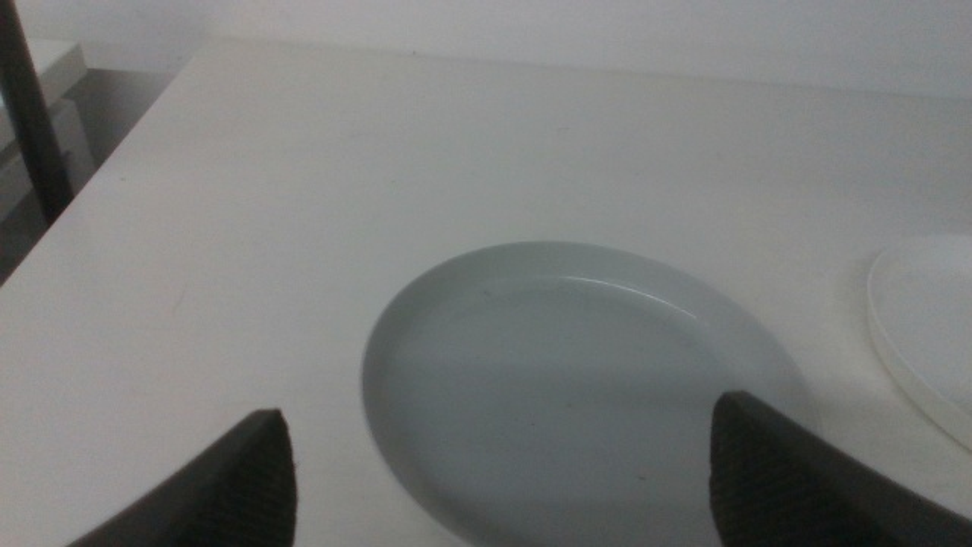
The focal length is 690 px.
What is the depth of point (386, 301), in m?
0.334
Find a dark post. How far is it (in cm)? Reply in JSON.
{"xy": [34, 114], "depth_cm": 37.5}
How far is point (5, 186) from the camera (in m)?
0.465
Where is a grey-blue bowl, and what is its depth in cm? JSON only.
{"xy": [585, 388], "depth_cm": 29.7}
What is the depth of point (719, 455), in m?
0.115
